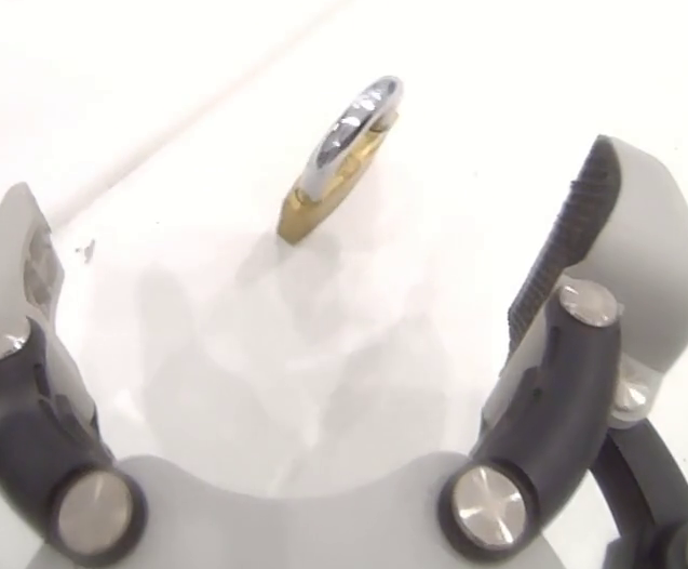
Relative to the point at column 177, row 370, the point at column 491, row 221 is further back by twenty-six millimetres.
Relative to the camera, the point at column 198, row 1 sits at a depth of one hundred seventy-nine millimetres.
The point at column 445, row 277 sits one hundred eighty millimetres from the camera.
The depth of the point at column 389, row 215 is one hundred eighty millimetres.
